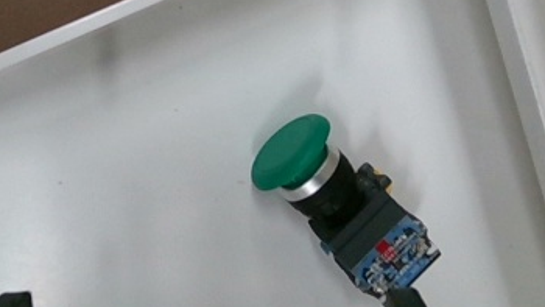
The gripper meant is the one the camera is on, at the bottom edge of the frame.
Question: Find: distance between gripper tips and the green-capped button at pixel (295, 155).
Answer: approx. 0.08 meters

